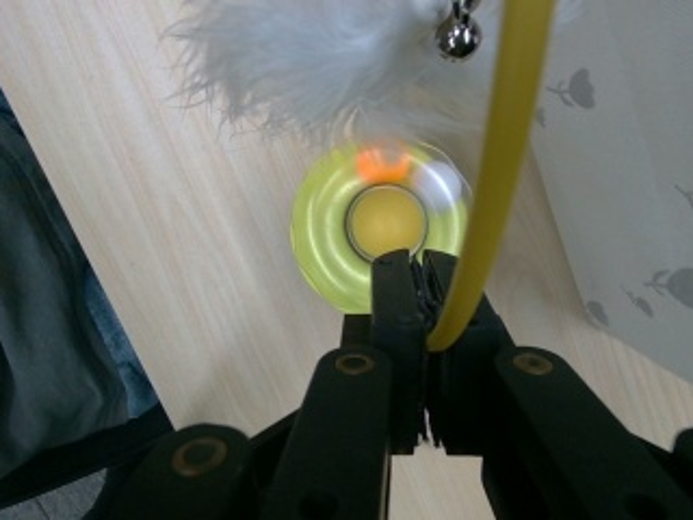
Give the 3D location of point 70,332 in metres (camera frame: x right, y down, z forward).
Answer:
(-0.186, 0.049, 0.329)

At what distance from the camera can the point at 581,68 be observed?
0.202 metres

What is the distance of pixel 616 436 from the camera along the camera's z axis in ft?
0.181

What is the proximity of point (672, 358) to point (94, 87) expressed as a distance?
1.160 ft

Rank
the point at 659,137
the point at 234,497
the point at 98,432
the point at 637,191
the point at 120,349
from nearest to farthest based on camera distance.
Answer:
the point at 234,497
the point at 659,137
the point at 637,191
the point at 120,349
the point at 98,432

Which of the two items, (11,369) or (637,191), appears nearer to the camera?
(637,191)

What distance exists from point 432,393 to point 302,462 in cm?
3.8

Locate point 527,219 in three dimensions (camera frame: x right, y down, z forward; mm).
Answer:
(117, -26, 298)

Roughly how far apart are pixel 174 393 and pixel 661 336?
292 mm

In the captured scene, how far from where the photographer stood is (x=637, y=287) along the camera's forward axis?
22.7 cm

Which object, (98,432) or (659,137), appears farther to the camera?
(98,432)

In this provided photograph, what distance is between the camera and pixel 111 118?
0.291m

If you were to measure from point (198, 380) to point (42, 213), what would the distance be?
0.479 ft

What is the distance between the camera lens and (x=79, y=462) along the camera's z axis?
0.471 meters

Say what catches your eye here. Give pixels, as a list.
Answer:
- thin yellow wand (497,163)
- small bell (458,37)
- white feather tuft (306,55)

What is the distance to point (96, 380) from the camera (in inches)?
14.05

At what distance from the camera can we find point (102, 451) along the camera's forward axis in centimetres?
46.9

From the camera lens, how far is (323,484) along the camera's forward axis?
52 mm
